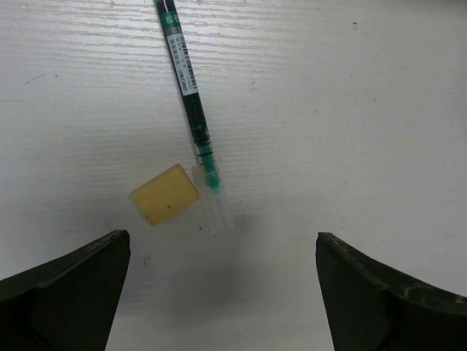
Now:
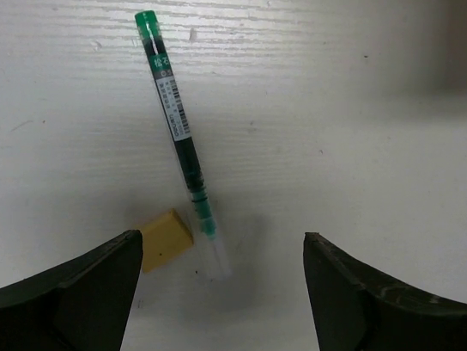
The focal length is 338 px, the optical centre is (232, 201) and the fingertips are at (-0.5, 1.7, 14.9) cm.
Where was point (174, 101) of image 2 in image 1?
[183, 57]
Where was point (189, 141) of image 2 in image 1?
[196, 96]
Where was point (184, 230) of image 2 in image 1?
[190, 183]
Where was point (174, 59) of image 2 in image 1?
[183, 19]
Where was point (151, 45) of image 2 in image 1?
[162, 2]
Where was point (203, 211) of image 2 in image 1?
[209, 165]
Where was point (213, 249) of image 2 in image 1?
[217, 203]
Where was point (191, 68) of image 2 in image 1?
[198, 28]
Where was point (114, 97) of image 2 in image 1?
[126, 54]
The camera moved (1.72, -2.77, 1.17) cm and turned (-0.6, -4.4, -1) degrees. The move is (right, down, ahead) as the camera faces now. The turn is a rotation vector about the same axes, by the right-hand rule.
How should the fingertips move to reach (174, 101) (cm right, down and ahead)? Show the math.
Same point in image 1: (183, 57)
Lens distortion: small
Without the rotation = (183, 57) rotated by (0.6, 4.4, 1) degrees = (212, 53)
Parallax in y = 53 - 101 = -48 px
Pixels from centre = 53 - 201 = -148 px
Depth = (focal length · move down - pixels from centre · move ahead) / parallax = (338 · (-2.77) - (-148) · 1.17) / (-48) = (-936.26 - (-173.16)) / (-48) = -763.1 / (-48) = 15.9 cm
Right of the camera = (x - centre x) · depth / focal length = (174 - 232) · 15.9 / 338 = -2.7 cm
Down from the camera = (y - centre y) · depth / focal length = (101 - 201) · 15.9 / 338 = -4.7 cm
From the fingertips = (right, down, depth) - fingertips = (-2.7, -4.7, 15.9) - (-0.5, 1.7, 14.9) = (-2.2, -6.4, 1.0) cm
Between the fingers? no
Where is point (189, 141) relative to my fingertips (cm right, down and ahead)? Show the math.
Same point in image 1: (196, 96)
Lens distortion: small
Without the rotation = (196, 96) rotated by (0.6, 4.4, 1) degrees = (224, 92)
Parallax in y = 92 - 141 = -49 px
Pixels from centre = 92 - 201 = -109 px
Depth = (focal length · move down - pixels from centre · move ahead) / parallax = (338 · (-2.77) - (-109) · 1.17) / (-49) = (-936.26 - (-127.53)) / (-49) = -808.73 / (-49) = 16.5 cm
Right of the camera = (x - centre x) · depth / focal length = (189 - 232) · 16.5 / 338 = -2.1 cm
Down from the camera = (y - centre y) · depth / focal length = (141 - 201) · 16.5 / 338 = -2.9 cm
From the fingertips = (right, down, depth) - fingertips = (-2.1, -2.9, 16.5) - (-0.5, 1.7, 14.9) = (-1.6, -4.6, 1.6) cm
Between the fingers? no
